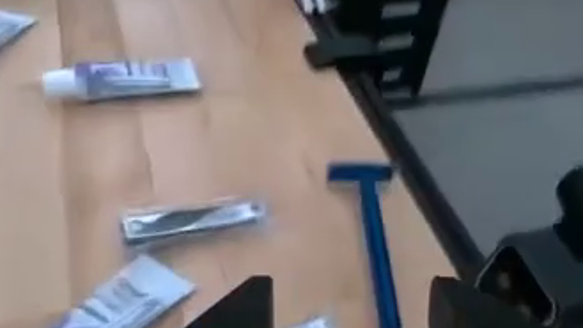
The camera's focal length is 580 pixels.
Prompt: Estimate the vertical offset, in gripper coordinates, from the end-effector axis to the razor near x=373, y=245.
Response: down by 7.0cm

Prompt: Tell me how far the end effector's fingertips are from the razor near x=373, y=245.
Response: 20.4cm

